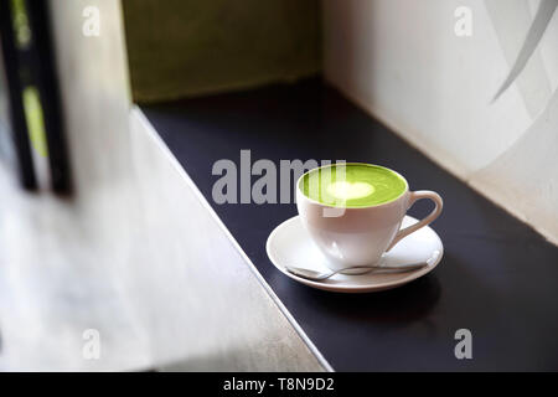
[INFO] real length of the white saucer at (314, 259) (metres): 0.155
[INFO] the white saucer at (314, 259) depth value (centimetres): 102.1
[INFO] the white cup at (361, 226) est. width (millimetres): 94
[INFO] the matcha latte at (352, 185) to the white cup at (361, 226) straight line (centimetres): 5.5
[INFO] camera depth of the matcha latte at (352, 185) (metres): 1.004
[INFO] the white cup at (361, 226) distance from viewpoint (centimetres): 96.1
